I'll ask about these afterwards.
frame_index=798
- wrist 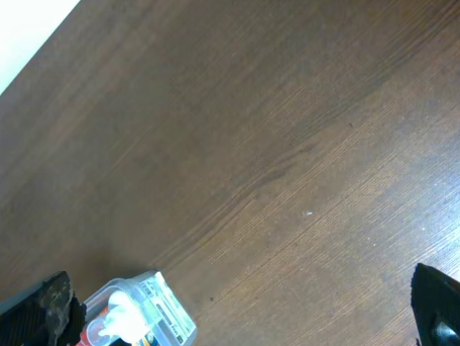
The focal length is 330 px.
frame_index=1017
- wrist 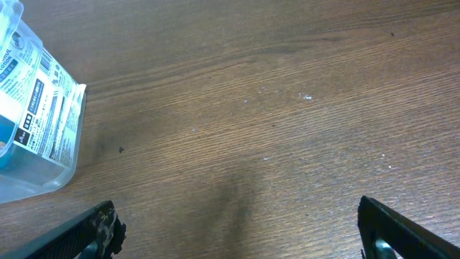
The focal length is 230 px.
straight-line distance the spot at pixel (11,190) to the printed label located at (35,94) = 7cm.
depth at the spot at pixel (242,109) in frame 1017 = 22cm.
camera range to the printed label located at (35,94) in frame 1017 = 17cm.
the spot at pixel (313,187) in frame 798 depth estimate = 42cm.
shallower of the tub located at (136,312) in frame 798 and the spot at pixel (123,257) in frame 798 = The tub located at (136,312) in frame 798.
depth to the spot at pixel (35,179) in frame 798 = 53cm.
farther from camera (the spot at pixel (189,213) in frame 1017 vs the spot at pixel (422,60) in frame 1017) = The spot at pixel (422,60) in frame 1017.
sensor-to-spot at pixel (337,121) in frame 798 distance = 42cm.
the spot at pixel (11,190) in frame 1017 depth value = 17cm.
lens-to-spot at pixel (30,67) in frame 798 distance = 53cm.
